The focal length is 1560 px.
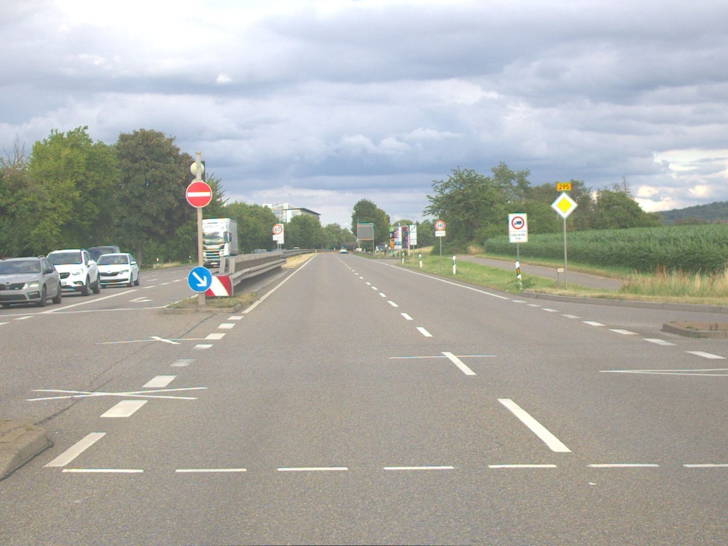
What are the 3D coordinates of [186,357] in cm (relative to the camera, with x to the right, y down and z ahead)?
(-242, 115, 2132)

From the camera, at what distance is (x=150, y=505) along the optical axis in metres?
9.27

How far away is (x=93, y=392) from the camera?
16.3 metres

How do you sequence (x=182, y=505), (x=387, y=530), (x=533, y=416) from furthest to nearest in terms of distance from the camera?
(x=533, y=416), (x=182, y=505), (x=387, y=530)

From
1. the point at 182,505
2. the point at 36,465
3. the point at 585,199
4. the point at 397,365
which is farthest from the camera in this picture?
the point at 585,199

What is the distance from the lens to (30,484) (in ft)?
33.0

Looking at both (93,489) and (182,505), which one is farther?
(93,489)

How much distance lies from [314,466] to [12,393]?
262 inches

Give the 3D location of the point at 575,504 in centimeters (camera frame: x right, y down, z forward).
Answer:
(125, 136, 924)

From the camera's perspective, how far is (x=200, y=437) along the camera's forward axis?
1249cm

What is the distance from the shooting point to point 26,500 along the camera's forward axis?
944 cm

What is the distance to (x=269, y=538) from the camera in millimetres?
8256

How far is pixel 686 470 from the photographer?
10630 millimetres

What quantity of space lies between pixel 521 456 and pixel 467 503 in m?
2.07

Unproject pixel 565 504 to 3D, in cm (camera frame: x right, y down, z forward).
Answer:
(119, 136, 922)

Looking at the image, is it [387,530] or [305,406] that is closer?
[387,530]

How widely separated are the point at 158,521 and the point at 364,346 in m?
15.4

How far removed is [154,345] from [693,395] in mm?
10422

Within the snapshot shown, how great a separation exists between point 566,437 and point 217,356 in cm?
963

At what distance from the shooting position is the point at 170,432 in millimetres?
12914

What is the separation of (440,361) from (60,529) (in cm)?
1242

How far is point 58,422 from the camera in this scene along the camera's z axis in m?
13.5
